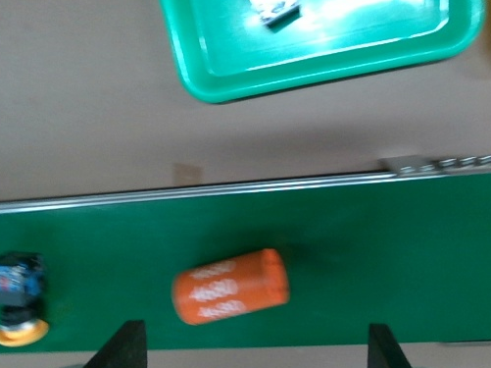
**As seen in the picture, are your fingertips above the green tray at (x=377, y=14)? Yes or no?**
No

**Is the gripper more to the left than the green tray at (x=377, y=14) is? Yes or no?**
Yes

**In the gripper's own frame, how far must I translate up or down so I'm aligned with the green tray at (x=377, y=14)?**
7.6 inches up

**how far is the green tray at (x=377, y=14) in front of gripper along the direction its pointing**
7.1 inches

